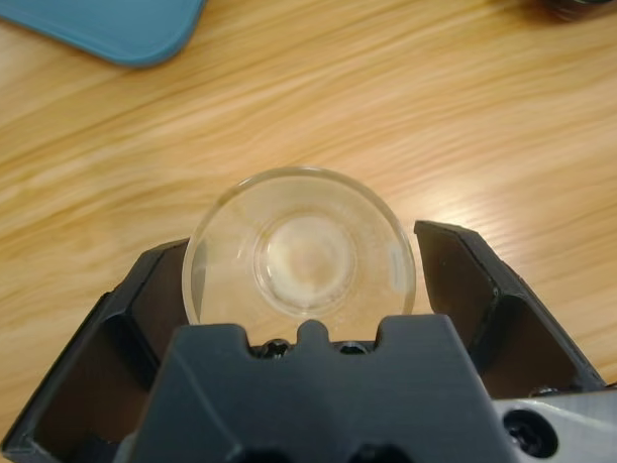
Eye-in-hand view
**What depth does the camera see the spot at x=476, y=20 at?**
It's 16.5 cm away.

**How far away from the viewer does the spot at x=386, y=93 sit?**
About 16.8 cm.

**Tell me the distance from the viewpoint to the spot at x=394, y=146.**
Maybe 16.9 cm.

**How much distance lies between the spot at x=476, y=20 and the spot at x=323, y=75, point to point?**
It comes to 8.6 cm.

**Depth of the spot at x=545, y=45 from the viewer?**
I'd estimate 16.3 cm.

